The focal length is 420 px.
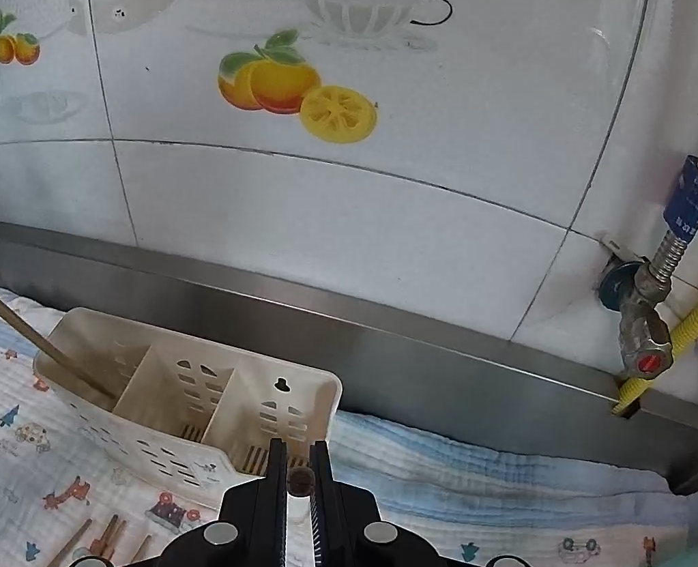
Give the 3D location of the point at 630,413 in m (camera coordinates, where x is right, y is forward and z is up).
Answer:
(0.247, 0.291, -0.098)

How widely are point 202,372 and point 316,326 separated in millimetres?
97

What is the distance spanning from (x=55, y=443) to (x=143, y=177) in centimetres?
25.9

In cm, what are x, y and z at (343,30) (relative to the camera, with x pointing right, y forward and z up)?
(0.2, 20.2, 14.0)

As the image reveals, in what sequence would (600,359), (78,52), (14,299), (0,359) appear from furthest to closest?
(14,299), (0,359), (600,359), (78,52)

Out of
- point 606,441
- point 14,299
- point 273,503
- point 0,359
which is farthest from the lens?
point 14,299

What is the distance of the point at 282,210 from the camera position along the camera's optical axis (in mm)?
292

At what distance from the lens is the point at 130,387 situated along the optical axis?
237 millimetres

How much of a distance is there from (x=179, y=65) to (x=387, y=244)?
0.608 ft

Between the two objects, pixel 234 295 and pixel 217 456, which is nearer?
pixel 217 456

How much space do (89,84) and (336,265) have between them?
0.24 m

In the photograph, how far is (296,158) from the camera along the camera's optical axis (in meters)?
0.26

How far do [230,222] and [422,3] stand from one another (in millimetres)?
208

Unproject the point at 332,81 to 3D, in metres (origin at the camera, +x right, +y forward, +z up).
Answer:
(-0.006, 0.223, 0.117)

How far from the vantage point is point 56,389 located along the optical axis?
0.694 feet

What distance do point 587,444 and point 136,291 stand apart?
1.452ft

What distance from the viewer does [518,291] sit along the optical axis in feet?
0.93

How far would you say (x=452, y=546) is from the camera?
11.42 inches

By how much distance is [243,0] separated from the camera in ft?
0.65

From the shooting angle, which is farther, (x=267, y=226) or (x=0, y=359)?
(x=0, y=359)

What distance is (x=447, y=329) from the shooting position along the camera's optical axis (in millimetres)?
315

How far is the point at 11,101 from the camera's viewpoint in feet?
0.85

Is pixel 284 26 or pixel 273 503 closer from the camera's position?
pixel 273 503
